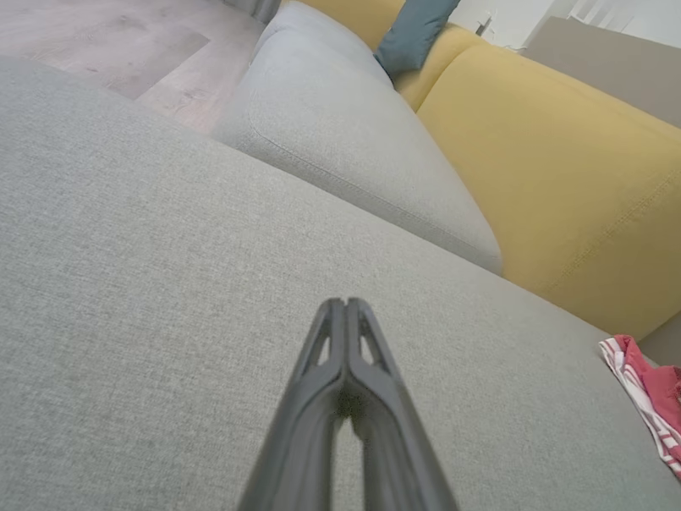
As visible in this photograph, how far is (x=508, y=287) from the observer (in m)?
0.53

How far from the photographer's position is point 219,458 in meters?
0.18

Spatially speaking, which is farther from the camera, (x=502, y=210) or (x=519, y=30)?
(x=519, y=30)

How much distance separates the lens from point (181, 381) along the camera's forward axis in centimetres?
19.7

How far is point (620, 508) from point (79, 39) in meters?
1.75

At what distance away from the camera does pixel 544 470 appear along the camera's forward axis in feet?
0.90

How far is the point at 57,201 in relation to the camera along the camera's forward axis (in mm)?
244

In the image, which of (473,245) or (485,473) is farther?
(473,245)

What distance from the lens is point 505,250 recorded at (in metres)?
0.85

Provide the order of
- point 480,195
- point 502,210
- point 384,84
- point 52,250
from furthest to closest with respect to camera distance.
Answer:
point 384,84 → point 480,195 → point 502,210 → point 52,250

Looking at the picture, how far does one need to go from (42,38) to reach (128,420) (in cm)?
149.7

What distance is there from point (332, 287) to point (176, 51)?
5.963 ft

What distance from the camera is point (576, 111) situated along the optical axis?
87.0cm

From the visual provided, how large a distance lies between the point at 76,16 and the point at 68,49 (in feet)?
1.15

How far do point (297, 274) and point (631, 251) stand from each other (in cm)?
65.3

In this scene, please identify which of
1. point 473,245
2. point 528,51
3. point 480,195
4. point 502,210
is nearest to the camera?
point 473,245

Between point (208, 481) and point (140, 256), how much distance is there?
0.441 feet

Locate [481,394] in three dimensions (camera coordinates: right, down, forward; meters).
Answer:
(0.106, 0.104, 0.303)

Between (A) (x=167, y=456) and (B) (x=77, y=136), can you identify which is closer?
(A) (x=167, y=456)

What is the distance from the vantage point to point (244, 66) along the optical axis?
213.3cm

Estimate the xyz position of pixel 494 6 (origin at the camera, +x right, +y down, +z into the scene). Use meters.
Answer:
(0.799, -1.295, 2.169)

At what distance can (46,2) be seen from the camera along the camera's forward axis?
144.1 centimetres

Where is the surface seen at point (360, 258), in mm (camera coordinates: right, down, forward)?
(18, 3, 368)
